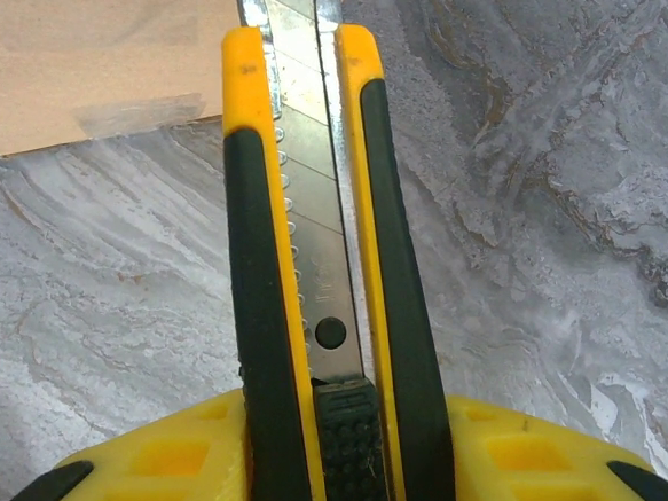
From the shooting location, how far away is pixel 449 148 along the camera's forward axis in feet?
0.89

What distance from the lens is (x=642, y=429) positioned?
31.5 centimetres

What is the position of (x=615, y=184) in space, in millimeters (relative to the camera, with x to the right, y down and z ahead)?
(196, -46, 304)

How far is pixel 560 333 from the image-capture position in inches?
11.64

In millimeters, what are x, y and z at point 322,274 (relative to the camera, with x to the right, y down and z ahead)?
(-2, 4, 82)

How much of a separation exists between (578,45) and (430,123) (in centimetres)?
12.5

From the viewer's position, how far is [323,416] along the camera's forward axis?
0.252 ft

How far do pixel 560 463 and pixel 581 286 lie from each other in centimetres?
27.0

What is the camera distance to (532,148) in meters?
0.29

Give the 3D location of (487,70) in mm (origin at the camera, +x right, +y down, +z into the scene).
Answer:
(97, -114, 277)

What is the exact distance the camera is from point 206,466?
0.208 feet

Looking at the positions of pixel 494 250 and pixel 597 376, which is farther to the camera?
pixel 597 376

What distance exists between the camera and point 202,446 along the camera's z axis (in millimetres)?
70

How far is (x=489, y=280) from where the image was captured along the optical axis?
0.28 metres

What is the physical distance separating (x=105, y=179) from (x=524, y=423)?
221 millimetres

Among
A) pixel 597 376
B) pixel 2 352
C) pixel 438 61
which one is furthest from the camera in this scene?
pixel 597 376

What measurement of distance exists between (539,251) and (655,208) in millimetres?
104

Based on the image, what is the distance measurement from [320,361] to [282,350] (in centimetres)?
1.1

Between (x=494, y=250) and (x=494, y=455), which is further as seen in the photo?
(x=494, y=250)

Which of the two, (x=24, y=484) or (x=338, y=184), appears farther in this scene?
(x=24, y=484)

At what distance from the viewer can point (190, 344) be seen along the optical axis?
0.24 meters

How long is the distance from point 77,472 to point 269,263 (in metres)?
0.04

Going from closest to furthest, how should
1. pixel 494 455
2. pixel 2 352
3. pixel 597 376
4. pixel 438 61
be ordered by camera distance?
pixel 494 455, pixel 2 352, pixel 438 61, pixel 597 376
